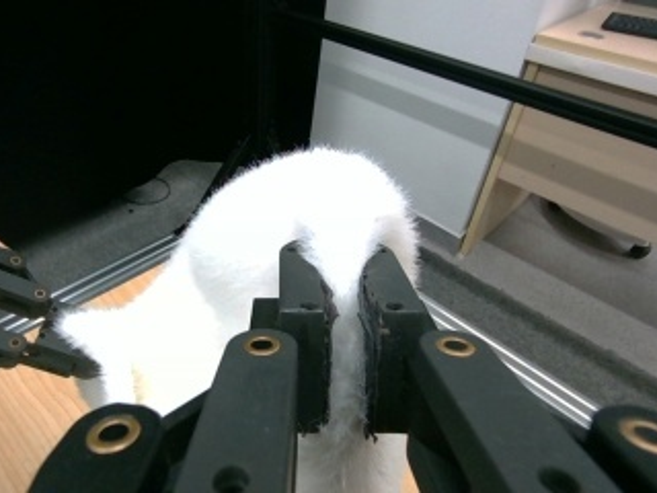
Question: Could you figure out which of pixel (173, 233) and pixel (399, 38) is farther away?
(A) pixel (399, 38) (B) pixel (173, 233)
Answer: (B) pixel (173, 233)

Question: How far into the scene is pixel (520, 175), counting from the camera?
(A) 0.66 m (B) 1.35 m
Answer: (B) 1.35 m

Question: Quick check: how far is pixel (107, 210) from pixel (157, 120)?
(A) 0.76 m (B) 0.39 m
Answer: (B) 0.39 m

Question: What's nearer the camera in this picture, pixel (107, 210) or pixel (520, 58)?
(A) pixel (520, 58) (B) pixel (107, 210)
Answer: (A) pixel (520, 58)

